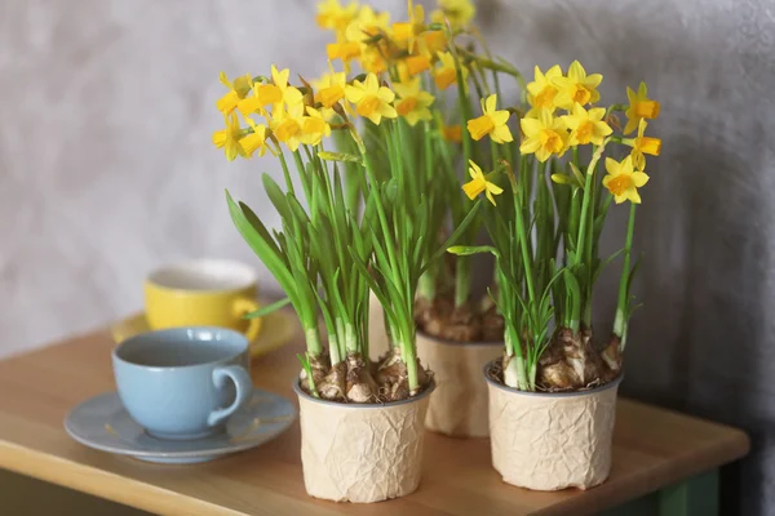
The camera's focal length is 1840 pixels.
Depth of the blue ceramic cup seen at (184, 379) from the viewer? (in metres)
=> About 1.23 m from the camera.
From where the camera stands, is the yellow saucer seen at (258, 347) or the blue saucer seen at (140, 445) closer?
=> The blue saucer is closer.
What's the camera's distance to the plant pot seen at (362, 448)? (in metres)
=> It's about 1.15 m away.
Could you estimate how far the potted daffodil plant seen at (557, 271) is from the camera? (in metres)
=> About 1.15 m from the camera.
